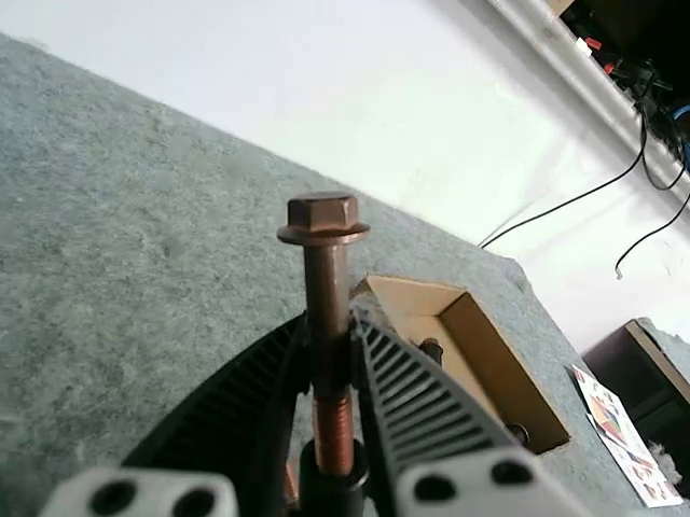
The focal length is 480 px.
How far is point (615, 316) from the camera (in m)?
1.049
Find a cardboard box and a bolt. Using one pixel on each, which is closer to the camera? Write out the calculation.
Cardboard box: at (421, 309), depth ≈ 44.2 cm
Bolt: at (325, 223), depth ≈ 10.4 cm
Compare the depths: 10.4 < 44.2
Closer to the camera: bolt
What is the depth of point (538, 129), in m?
0.610
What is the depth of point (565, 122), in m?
0.617
